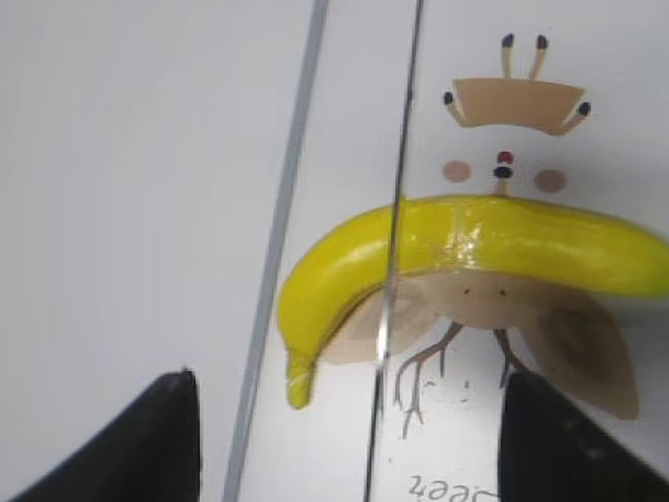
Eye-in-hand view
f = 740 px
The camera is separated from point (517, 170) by 34 centimetres.
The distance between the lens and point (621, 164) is 33 centimetres.
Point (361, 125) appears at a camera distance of 37 centimetres.
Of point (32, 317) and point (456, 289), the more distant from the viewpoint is point (32, 317).
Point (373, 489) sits 35 centimetres from the camera.
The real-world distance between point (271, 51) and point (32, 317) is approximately 20 centimetres.
